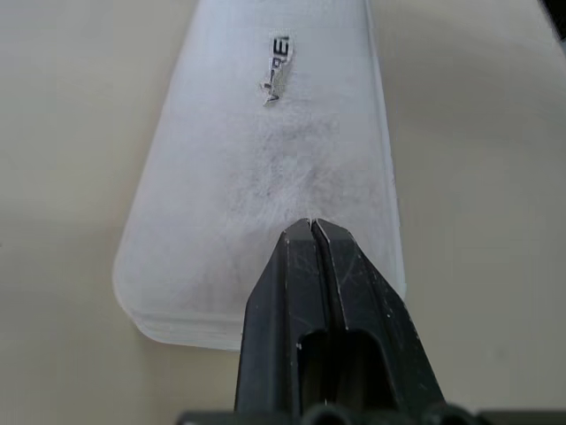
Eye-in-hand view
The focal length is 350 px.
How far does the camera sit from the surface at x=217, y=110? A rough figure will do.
0.12 m.

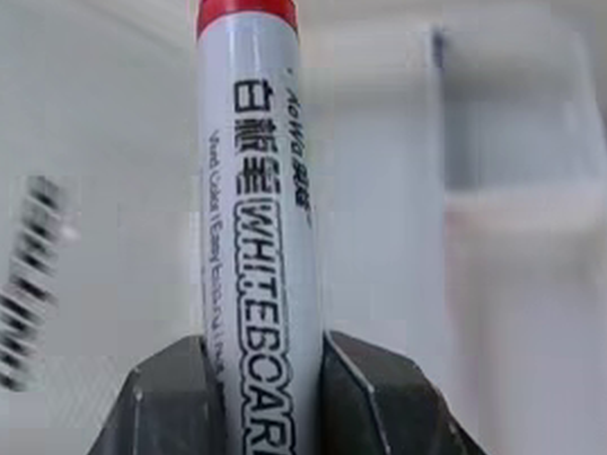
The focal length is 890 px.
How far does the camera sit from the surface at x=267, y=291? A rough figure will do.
0.09 m.

